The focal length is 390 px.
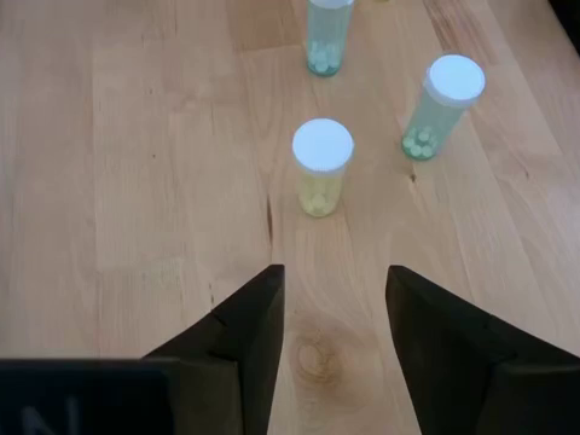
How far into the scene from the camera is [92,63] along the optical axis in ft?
0.900

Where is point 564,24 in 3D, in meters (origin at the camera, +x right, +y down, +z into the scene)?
(0.208, -0.146, 0.289)

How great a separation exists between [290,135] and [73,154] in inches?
5.39

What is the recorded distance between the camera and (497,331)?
0.220 feet

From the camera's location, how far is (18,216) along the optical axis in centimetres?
23.1

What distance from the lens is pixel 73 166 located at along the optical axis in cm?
24.4

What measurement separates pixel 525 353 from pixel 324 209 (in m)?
0.166

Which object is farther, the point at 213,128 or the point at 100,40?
the point at 100,40

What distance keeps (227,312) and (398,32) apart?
27.7cm

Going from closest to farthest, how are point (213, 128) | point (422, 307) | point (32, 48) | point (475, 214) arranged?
point (422, 307) → point (475, 214) → point (213, 128) → point (32, 48)

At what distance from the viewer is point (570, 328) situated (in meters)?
0.207

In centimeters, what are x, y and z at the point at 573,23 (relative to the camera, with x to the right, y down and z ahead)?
(21.0, -14.4, 28.4)

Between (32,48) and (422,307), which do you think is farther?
(32,48)

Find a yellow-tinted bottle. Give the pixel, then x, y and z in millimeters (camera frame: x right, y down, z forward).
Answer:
[322,167], at (14, -22, 172)

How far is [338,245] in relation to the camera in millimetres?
225

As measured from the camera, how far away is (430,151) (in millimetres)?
237

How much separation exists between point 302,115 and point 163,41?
11.7 cm

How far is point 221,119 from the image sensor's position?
257 millimetres
